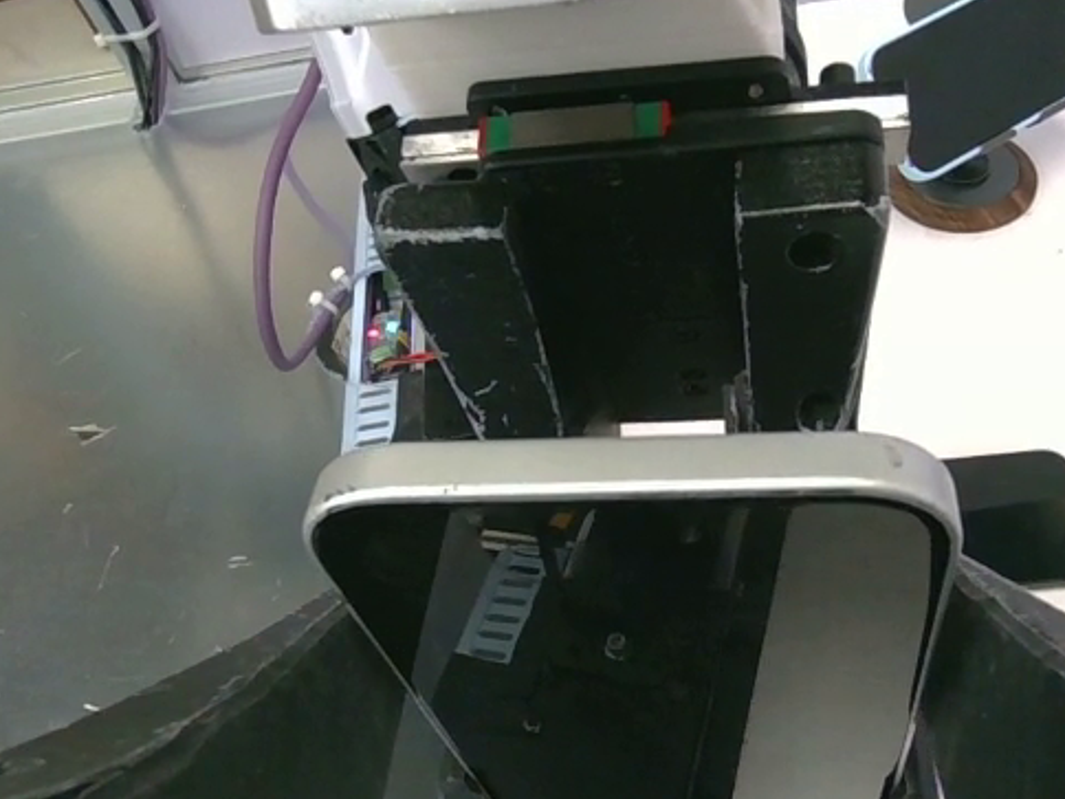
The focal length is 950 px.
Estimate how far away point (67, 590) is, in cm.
48.7
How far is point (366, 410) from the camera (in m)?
0.539
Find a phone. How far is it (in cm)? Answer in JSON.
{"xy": [1002, 58], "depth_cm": 51.7}
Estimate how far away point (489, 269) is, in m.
0.144
